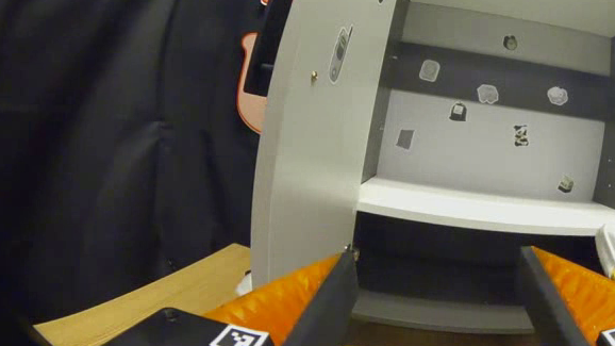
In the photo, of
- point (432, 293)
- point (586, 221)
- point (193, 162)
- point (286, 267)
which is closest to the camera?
point (286, 267)

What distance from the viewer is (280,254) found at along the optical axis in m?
0.250

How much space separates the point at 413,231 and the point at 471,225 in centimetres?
30.0

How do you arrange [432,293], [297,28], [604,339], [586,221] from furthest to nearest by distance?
[432,293], [586,221], [297,28], [604,339]

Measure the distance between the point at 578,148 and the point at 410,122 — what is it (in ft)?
1.280

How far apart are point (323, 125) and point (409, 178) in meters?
0.493

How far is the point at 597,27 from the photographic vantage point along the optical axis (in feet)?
1.457

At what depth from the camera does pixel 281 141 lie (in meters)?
0.214

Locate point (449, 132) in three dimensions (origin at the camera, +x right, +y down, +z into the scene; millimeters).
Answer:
(299, -94, 668)

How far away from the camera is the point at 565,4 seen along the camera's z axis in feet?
1.339

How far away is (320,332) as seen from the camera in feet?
0.363

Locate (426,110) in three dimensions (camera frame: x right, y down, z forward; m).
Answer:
(0.250, -0.150, 0.676)

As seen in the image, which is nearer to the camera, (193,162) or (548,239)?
(548,239)

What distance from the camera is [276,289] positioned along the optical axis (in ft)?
0.423

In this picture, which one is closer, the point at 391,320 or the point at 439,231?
the point at 391,320

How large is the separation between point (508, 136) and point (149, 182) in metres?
0.962

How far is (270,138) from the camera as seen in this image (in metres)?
0.213

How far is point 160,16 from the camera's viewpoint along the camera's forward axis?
0.818 m

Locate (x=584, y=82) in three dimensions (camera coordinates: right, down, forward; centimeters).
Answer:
(58.7, -20.3, 52.6)

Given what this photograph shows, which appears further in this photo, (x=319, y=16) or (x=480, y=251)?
(x=480, y=251)

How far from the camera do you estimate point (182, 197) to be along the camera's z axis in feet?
3.407

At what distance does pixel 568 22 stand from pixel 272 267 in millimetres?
733

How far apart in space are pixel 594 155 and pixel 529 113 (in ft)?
0.657
